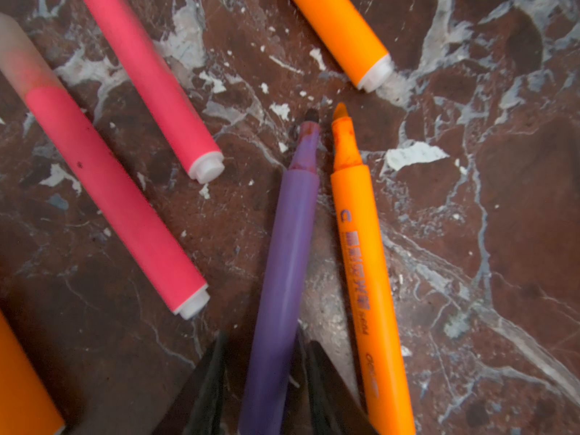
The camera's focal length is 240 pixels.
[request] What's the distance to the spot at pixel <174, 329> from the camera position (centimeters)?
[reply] It's 9.5 centimeters away.
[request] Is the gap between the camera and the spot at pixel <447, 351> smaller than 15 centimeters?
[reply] yes
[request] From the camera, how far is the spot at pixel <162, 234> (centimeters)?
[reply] The camera is 8.8 centimeters from the spot at pixel <162, 234>.
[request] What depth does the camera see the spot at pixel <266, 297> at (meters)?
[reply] The camera is 0.092 meters from the spot at pixel <266, 297>.
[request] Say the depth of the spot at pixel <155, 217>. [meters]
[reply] About 0.089 meters from the camera.
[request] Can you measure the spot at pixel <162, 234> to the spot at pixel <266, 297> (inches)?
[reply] I'd say 1.8 inches.
